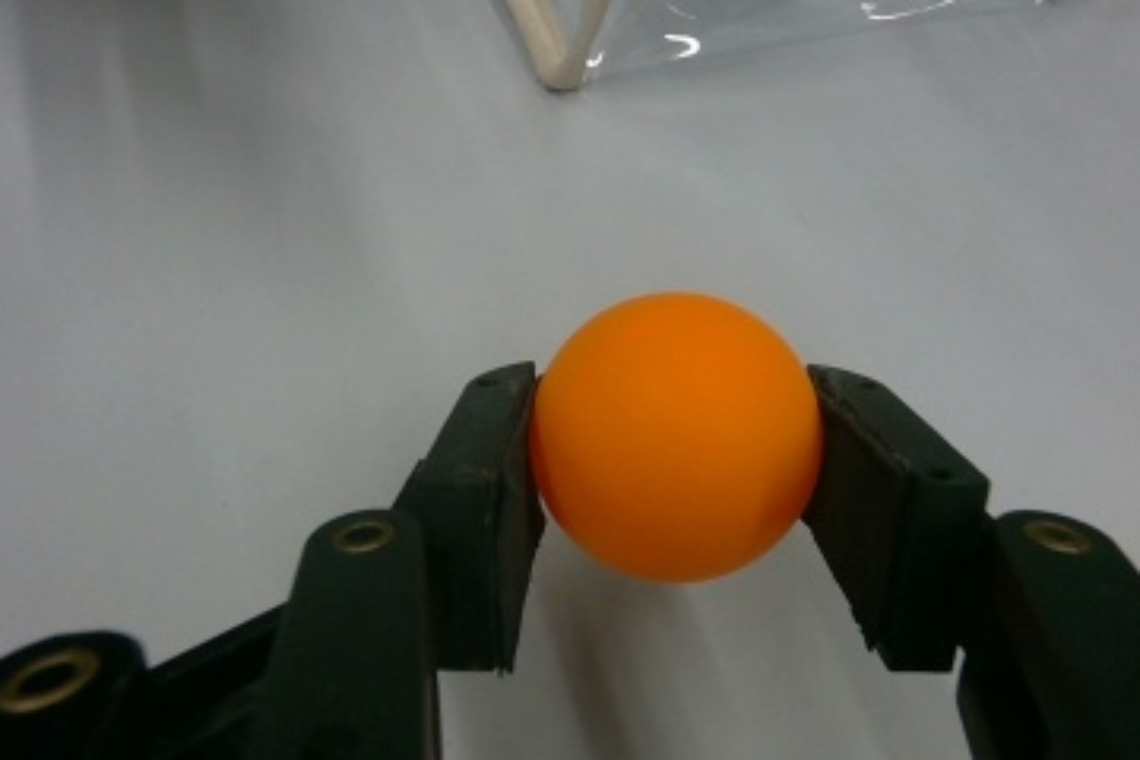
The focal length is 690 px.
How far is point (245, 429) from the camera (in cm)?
13.6
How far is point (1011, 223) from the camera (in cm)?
18.7
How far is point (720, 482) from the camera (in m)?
0.075
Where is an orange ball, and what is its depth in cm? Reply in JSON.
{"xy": [676, 435], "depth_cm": 7.1}
